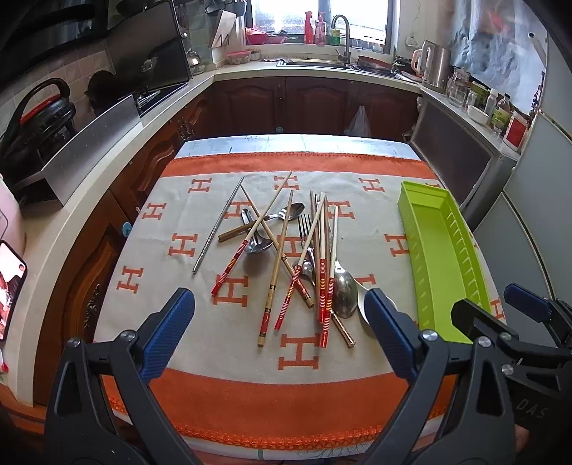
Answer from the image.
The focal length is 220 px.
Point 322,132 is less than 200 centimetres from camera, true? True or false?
True

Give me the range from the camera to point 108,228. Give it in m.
About 0.375 metres

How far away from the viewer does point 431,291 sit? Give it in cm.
About 21.7 centimetres

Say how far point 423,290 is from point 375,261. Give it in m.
About 0.087 metres

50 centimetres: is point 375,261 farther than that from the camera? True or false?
False

